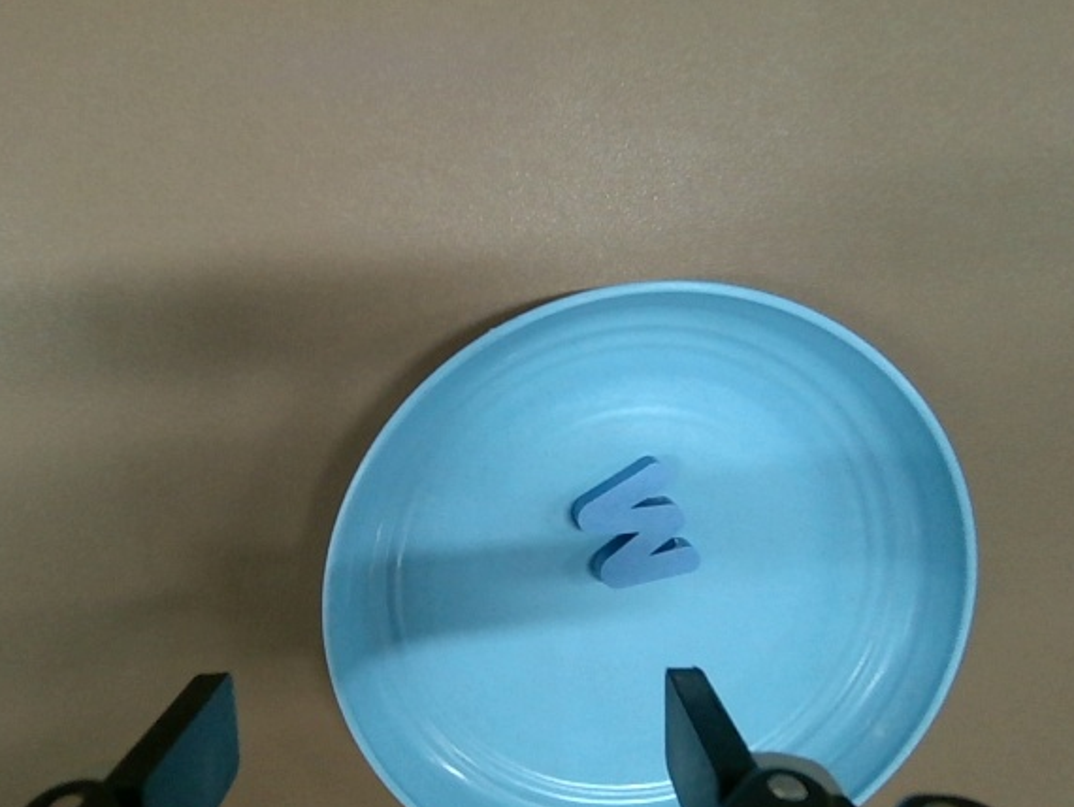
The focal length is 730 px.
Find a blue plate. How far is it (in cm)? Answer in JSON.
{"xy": [498, 675], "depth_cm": 24.0}
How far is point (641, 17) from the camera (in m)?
0.205
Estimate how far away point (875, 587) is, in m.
0.237
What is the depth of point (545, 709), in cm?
24.4
